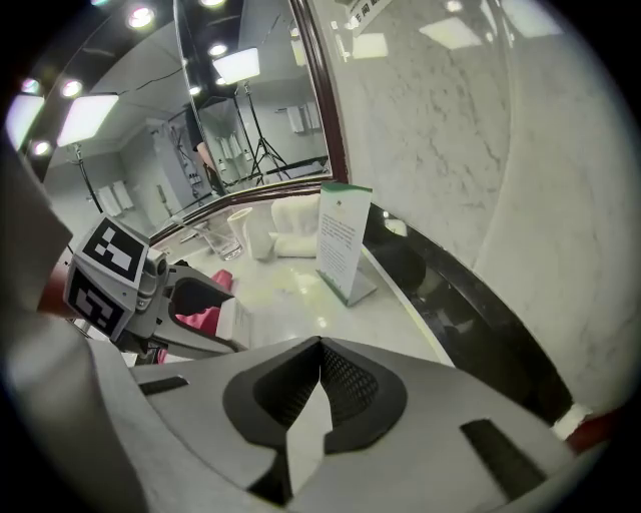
The photo places the spot at pixel (328, 244) at a depth of eight inches.
Checking the spot at pixel (383, 201) against the spot at pixel (314, 249), the farther from the camera turns out to be the spot at pixel (314, 249).
The 3D distance between the spot at pixel (415, 187) and the spot at pixel (219, 177) comes to twenty inches.
